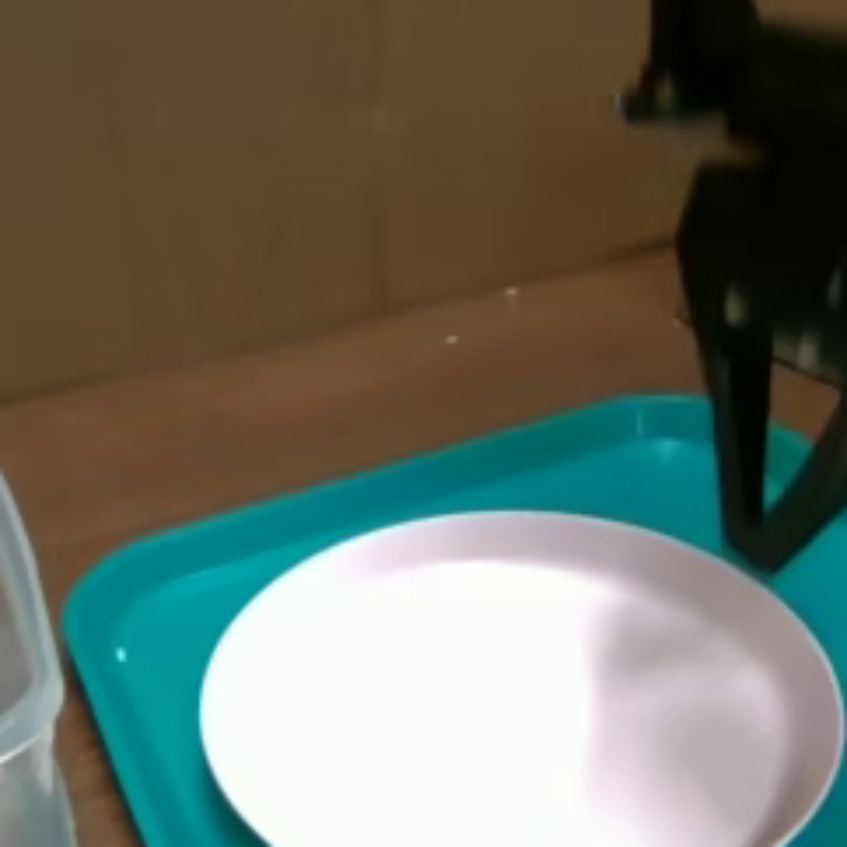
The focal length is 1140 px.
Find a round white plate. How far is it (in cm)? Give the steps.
Pixel: (523, 712)
Edges: (204, 729), (841, 729)
Size in pixels = 841 - 204 = 637 px
Actual size ≈ 18.1 cm
Depth = focal length * actual size / size in pixels = 1140 * 18.1 / 637 = 32.4 cm
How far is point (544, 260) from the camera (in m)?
0.692
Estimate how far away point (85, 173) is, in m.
0.573
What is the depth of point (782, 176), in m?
0.219
